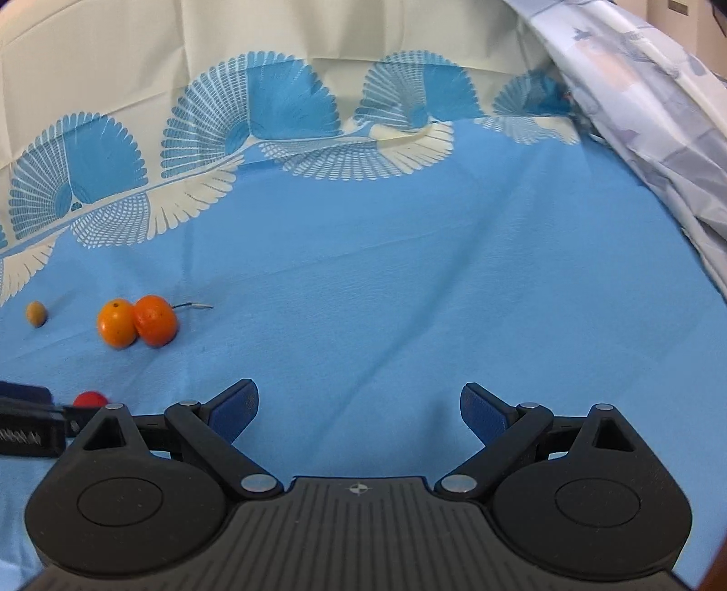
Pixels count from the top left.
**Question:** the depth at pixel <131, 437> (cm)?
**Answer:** 6.5

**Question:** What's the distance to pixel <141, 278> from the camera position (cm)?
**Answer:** 26.6

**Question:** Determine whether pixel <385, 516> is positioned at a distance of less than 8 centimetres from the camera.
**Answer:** Yep

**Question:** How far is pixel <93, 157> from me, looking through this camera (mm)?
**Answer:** 339

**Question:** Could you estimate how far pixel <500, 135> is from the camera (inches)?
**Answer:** 16.2

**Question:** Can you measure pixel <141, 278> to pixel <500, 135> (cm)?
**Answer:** 47.9

